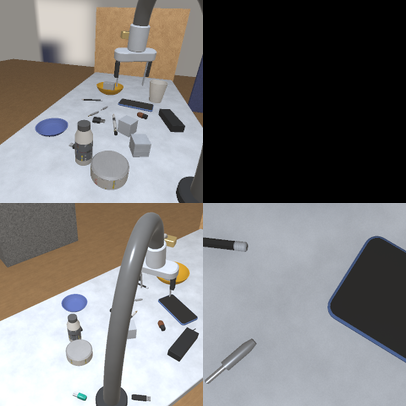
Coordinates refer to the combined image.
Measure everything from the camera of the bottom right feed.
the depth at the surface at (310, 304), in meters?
roughly 0.284 meters
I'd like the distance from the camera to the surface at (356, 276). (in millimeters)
roughly 276 millimeters
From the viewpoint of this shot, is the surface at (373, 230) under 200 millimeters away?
no
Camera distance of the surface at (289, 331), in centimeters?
roughly 28.1 centimeters
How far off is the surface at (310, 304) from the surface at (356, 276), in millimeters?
roughly 42 millimeters
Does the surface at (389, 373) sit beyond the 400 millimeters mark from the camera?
no
